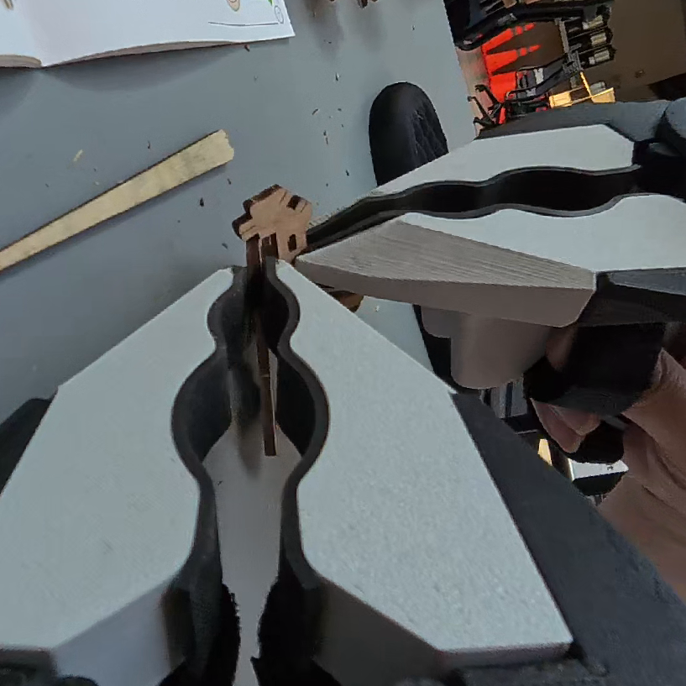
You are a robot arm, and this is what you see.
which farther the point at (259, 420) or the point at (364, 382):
The point at (259, 420)
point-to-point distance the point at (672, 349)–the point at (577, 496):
6 inches
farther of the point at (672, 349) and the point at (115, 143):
The point at (672, 349)
